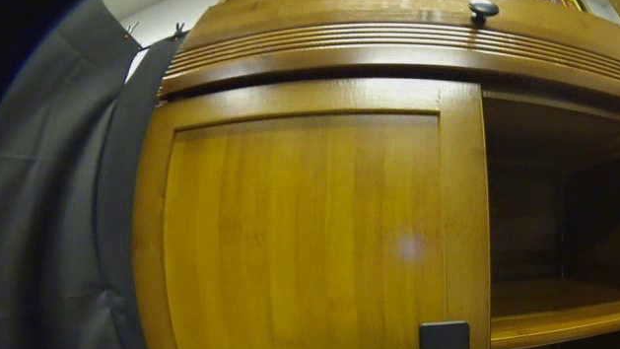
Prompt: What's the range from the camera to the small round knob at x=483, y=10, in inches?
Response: From where the picture was taken, the small round knob at x=483, y=10 is about 8.6 in away.

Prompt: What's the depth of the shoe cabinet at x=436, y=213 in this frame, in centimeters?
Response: The camera sees the shoe cabinet at x=436, y=213 at a depth of 20.0 cm.

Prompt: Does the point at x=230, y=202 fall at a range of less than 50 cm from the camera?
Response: yes

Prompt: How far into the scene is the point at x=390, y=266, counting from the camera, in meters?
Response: Along the camera's viewing axis, the point at x=390, y=266 is 0.197 m out.

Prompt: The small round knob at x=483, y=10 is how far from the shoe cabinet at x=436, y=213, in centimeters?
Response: A straight line from the shoe cabinet at x=436, y=213 to the small round knob at x=483, y=10 would be 21.1 cm long.

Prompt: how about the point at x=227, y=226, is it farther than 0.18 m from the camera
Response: yes

